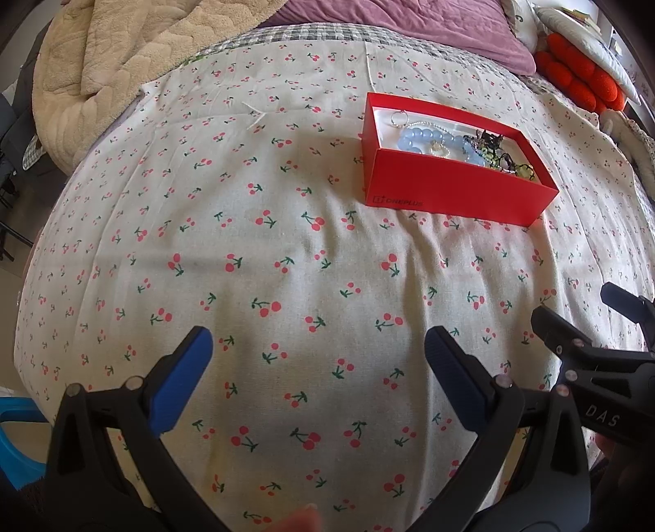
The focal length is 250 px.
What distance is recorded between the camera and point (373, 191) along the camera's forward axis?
181 mm

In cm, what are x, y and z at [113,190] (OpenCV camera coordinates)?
(-25.1, -8.3, 22.7)

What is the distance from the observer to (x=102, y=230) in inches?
7.82

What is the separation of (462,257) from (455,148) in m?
0.097

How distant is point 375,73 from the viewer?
29.7cm

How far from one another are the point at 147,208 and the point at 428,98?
375mm

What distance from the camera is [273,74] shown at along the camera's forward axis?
0.976 feet

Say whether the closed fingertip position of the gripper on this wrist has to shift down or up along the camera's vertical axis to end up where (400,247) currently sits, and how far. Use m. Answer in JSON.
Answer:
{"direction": "up", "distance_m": 0.043}

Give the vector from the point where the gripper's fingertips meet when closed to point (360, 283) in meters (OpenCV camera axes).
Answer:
(0.030, -0.018, 0.037)

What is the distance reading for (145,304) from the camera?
15.5cm

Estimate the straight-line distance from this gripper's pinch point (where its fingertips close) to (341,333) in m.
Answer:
0.028

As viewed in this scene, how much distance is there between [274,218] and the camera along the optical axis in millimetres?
183

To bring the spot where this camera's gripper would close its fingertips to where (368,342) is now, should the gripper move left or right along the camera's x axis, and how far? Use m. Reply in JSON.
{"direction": "right", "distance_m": 0.032}

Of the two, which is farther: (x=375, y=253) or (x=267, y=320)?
(x=375, y=253)

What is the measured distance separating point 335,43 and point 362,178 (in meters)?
0.280

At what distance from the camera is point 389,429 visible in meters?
0.121

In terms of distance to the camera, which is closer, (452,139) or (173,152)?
(452,139)

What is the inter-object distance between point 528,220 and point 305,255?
21.7 cm

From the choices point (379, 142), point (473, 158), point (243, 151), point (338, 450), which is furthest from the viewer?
point (243, 151)

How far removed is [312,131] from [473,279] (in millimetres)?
204

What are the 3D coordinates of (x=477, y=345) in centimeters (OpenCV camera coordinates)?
(11.4, 6.2, 14.5)

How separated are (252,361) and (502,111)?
467 millimetres

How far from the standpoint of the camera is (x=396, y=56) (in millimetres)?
288

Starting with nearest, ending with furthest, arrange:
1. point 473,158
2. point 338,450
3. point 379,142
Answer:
point 338,450 → point 379,142 → point 473,158

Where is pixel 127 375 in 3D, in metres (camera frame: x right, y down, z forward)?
(-0.140, 0.086, 0.132)

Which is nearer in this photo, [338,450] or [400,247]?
[338,450]

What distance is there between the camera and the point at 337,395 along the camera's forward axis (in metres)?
0.131
